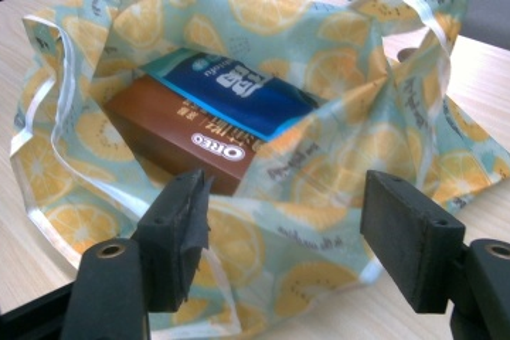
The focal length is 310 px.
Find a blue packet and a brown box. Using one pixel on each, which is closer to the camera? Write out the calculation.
Blue packet: at (240, 88), depth: about 24.3 cm
Brown box: at (176, 138), depth: about 22.0 cm
Depths: 22.0 < 24.3
Closer to the camera: brown box
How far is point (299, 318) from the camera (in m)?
0.191
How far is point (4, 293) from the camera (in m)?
0.205
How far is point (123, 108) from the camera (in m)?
0.242
